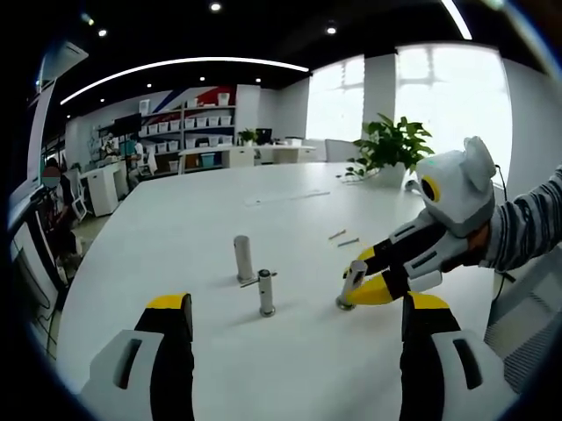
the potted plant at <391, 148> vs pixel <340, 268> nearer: pixel <340, 268>
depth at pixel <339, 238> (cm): 35.6
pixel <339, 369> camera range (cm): 12.6
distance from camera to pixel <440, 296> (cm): 19.5
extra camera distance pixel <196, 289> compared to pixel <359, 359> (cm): 7.5
